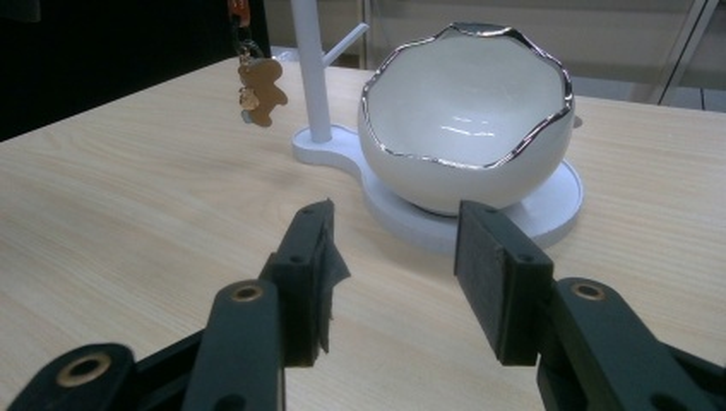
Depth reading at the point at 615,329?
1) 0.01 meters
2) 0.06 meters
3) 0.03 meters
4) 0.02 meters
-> 2)
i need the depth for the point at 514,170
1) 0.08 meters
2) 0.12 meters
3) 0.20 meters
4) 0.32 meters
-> 3)
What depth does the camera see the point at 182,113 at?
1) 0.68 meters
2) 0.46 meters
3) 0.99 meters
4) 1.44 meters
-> 2)
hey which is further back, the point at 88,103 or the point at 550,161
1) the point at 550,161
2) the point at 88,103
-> 2)
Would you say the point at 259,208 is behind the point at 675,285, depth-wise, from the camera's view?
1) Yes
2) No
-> 1)
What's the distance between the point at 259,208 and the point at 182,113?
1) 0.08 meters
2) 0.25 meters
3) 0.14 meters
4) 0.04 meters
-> 2)
